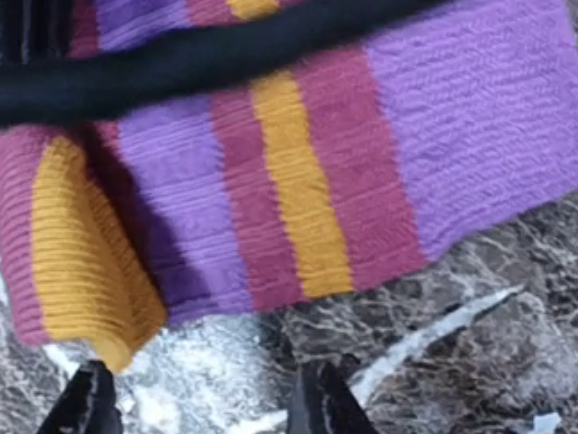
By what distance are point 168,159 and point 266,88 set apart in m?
0.03

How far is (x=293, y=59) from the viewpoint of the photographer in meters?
0.12

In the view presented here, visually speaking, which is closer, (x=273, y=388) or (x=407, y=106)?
(x=407, y=106)

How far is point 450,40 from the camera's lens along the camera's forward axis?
108mm

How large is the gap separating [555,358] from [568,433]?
0.02m

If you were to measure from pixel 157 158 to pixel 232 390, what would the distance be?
0.177ft

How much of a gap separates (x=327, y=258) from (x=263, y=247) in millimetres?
13

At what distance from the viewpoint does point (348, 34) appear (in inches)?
4.40

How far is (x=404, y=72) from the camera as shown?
110 millimetres

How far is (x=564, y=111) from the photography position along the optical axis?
0.11 metres

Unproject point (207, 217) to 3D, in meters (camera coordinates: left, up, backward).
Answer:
(0.016, 0.000, -0.121)

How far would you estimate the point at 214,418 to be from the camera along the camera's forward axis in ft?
0.44

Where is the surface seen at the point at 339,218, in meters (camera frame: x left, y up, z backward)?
(-0.010, 0.000, -0.116)

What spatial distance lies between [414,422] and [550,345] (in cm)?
3.3

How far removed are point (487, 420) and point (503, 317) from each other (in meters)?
0.02

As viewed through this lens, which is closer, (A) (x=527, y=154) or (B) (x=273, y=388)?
(A) (x=527, y=154)

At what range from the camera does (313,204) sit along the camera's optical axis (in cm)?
11.7

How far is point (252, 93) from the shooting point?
0.387 ft

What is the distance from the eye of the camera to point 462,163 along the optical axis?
0.366ft

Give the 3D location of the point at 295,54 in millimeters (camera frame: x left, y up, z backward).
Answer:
(-2, 31, -114)
